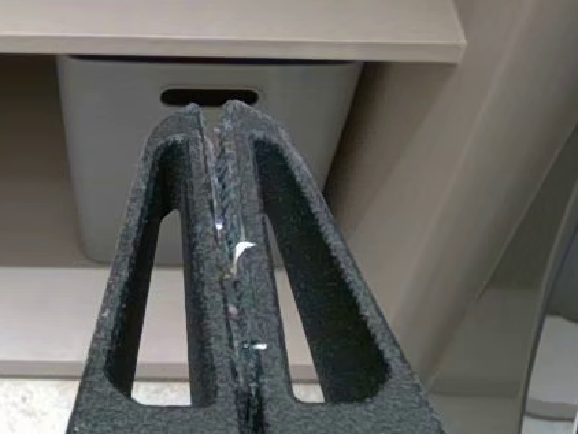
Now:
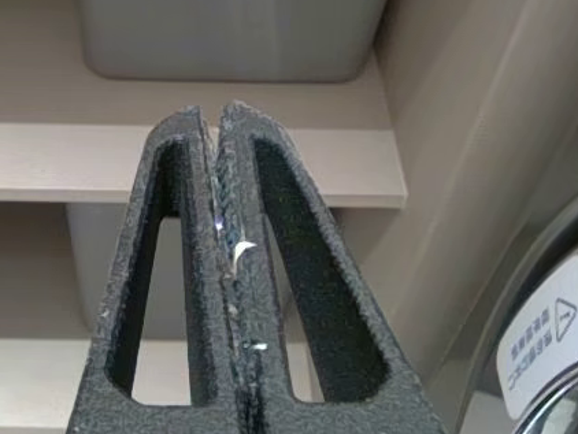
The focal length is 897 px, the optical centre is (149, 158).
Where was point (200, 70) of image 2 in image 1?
out of view
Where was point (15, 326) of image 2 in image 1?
[5, 254]
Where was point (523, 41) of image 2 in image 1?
out of view
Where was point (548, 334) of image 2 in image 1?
out of view
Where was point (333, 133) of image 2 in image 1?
out of view
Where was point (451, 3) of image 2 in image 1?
out of view
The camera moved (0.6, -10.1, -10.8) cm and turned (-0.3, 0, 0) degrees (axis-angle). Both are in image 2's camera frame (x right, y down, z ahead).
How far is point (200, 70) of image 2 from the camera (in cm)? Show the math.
Same point in image 1: out of view, so can't triangulate
Estimated depth ≈ 71.9 cm
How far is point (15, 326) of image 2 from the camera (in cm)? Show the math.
Same point in image 1: (5, 254)
Lens distortion: small
Without the rotation = (5, 254) rotated by (0.3, 0, 0) degrees = (5, 249)
Disparity in y = 249 − 326 = -77 px
Pixels from centre = 249 − 158 = 91 px
Depth = (focal length × move down − pixels from centre × move ahead) ÷ disparity = (897 × (-10.1) − 91 × (-10.8)) ÷ (-77) = (-9059.7 − (-982.8)) ÷ (-77) = -8076.9 ÷ (-77) = 104.9 cm
